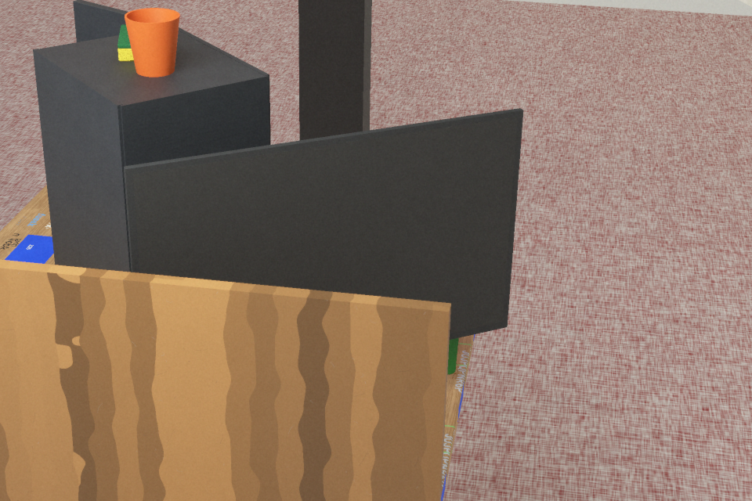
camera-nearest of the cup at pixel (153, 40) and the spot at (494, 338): the cup at pixel (153, 40)
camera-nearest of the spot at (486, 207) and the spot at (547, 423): the spot at (486, 207)
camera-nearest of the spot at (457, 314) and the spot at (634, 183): the spot at (457, 314)
